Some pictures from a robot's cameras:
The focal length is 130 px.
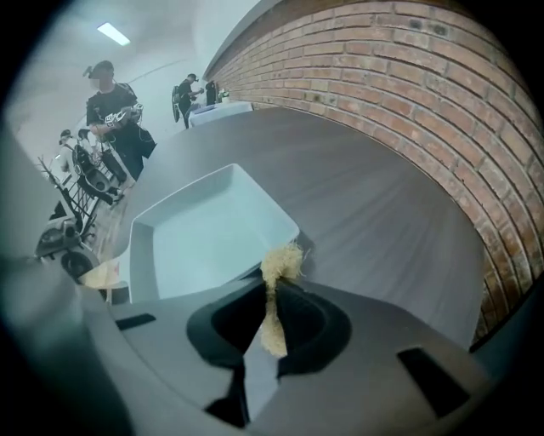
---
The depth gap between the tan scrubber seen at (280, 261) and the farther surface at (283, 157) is 0.169 meters.
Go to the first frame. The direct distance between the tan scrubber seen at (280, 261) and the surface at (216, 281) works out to 0.083 meters.
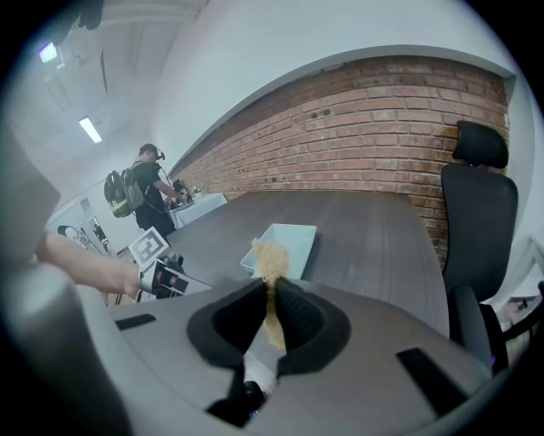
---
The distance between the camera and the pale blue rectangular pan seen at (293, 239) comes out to 0.412 meters.
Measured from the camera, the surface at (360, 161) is 0.556 meters away.
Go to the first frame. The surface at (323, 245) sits 0.150 meters from the camera.
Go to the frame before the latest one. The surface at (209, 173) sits 0.260 meters from the camera.
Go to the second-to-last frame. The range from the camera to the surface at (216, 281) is 0.131 meters.
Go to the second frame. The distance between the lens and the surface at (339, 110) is 0.495 meters.
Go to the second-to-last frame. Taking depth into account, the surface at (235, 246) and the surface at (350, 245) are 0.146 meters apart.
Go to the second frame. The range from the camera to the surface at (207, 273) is 0.359 meters.
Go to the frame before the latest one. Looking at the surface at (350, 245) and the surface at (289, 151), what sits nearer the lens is the surface at (350, 245).
